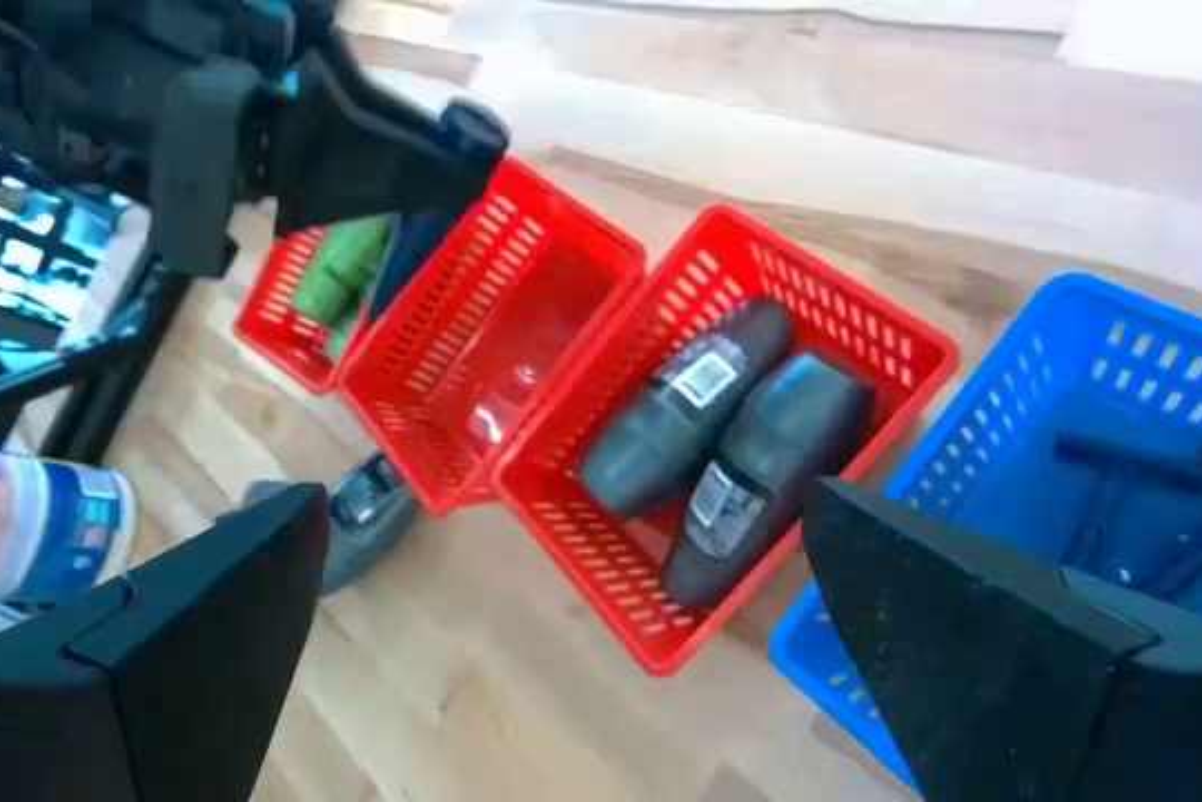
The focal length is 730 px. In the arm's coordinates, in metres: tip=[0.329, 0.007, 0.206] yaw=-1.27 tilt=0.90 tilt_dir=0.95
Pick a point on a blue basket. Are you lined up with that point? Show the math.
Blue basket: pixel (1105, 364)
Spot straight below the gripper: (890, 591)
Offset right in the picture ≈ 0.078 m
Offset up in the picture ≈ 0.069 m
Picture right, in the arm's axes = (cos(yaw), sin(yaw)) = (cos(-1.27), sin(-1.27)) = (0.296, -0.955)
Picture up, in the arm's axes = (-sin(yaw), cos(yaw)) = (0.955, 0.296)
Move = offset right · picture right + offset up · picture up = 0.078 · (0.296, -0.955) + 0.069 · (0.955, 0.296) = (0.089, -0.054) m
New position = tip + move = (0.329, 0.007) + (0.089, -0.054) = (0.418, -0.047) m
Distance to move = √(0.089² + (-0.054)²) = 0.104 m
Lined up (within 0.02 m)? 0.104 ≥ 0.02, so no
